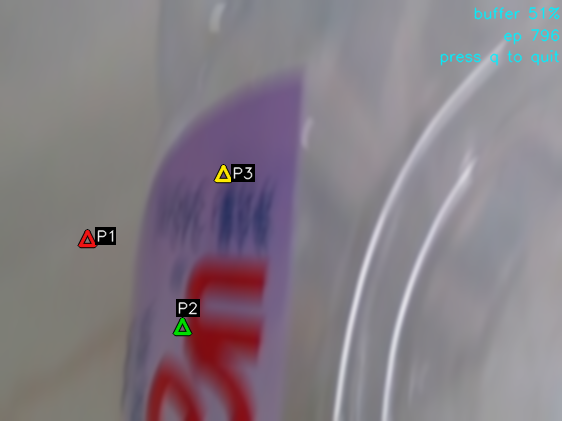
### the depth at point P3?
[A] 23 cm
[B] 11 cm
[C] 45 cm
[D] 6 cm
D

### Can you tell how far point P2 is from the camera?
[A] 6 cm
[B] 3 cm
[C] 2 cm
A

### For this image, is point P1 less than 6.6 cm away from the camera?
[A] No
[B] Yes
A

